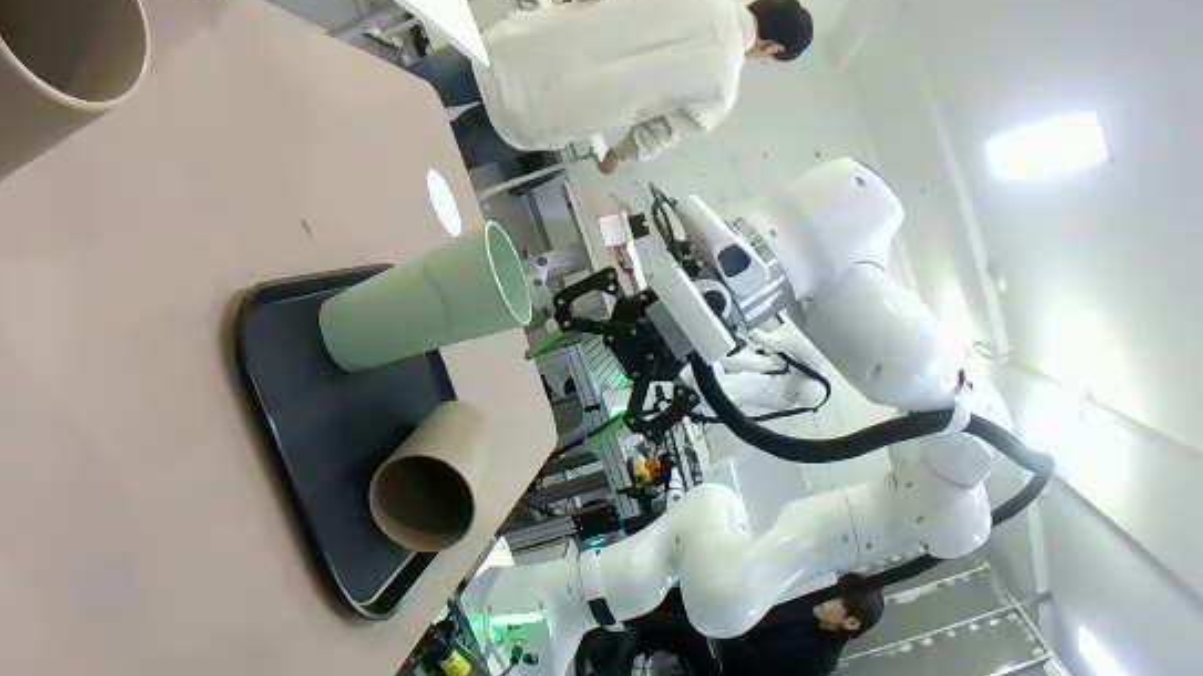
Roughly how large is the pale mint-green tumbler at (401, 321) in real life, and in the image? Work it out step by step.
Actual size ~ 17.1 cm
Opposite edges: (331, 353), (521, 267)
Size in pixels = sqrt((521 - 331)**2 + (353 - 267)**2) = 209 px
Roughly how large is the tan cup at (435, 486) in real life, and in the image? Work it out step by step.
Actual size ~ 11.8 cm
Opposite edges: (387, 535), (484, 438)
Size in pixels = sqrt((484 - 387)**2 + (535 - 438)**2) = 137 px
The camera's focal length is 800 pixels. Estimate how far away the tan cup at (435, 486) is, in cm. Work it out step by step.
Distance from the camera = focal length * actual size / size in pixels = 800 * 11.8 / 137 = 68.9 cm
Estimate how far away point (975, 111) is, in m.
3.039
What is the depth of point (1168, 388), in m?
2.168
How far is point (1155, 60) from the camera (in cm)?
162.4
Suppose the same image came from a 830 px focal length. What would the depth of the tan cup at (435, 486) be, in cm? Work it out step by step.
Distance from the camera = focal length * actual size / size in pixels = 830 * 11.8 / 137 = 71.5 cm
